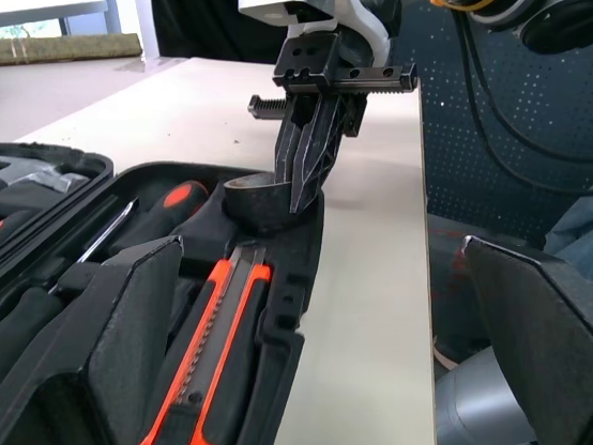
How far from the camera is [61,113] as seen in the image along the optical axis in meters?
0.464

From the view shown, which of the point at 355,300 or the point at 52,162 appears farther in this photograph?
the point at 52,162

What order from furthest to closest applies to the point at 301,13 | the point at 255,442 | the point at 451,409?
the point at 451,409, the point at 301,13, the point at 255,442

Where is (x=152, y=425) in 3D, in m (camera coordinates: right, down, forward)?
(-0.050, 0.071, 0.145)

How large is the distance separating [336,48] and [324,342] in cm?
16.0

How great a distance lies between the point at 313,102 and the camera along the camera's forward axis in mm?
253

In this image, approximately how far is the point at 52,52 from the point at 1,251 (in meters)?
0.617

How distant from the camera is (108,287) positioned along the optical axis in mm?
71

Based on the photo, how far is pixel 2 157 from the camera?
0.971ft

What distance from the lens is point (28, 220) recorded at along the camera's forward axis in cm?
22.7

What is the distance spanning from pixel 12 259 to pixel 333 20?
0.208m

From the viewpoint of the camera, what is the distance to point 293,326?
17.7 cm

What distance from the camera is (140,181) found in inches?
11.15

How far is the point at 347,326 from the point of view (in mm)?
208

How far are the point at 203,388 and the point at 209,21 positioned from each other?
0.903 metres

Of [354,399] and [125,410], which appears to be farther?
[354,399]

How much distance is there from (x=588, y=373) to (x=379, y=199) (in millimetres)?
259

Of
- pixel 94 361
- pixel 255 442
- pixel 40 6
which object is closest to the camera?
pixel 94 361

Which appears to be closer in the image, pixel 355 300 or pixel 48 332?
pixel 48 332

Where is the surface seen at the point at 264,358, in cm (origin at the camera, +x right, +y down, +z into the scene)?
(-1.2, 5.2, 16.0)

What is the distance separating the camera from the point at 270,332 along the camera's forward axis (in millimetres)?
169

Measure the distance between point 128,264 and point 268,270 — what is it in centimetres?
13.6

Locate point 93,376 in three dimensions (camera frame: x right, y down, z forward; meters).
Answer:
(-0.029, 0.022, 0.059)
